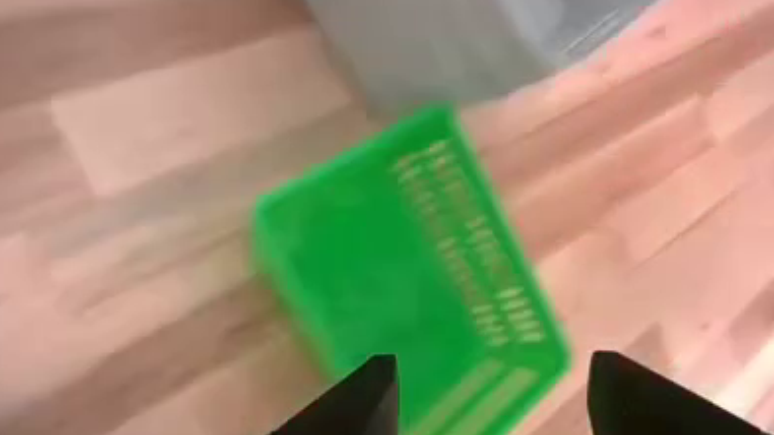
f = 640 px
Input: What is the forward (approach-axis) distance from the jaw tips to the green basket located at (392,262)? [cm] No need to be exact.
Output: 23 centimetres forward.
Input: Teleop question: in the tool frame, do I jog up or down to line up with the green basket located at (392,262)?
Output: Down.
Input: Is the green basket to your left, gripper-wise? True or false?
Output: True
